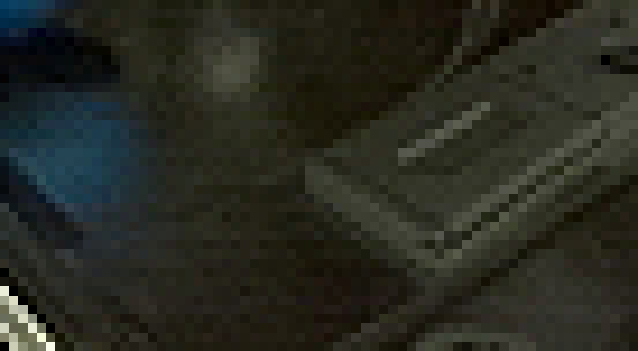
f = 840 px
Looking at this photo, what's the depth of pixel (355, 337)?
25 centimeters

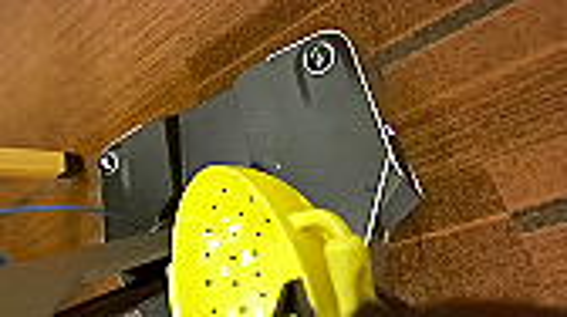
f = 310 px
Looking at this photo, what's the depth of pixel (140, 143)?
67 centimeters

